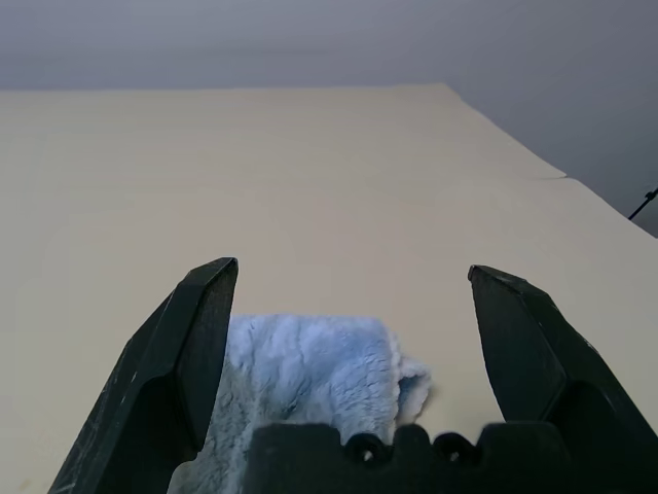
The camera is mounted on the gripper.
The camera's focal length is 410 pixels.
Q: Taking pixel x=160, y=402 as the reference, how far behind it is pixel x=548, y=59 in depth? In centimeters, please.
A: approximately 63.5 cm
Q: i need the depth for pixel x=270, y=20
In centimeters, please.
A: approximately 61.5 cm
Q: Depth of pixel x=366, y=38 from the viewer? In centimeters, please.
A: approximately 64.9 cm
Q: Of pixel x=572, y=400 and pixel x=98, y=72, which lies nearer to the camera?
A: pixel x=572, y=400
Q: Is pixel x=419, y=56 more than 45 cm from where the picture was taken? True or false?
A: true
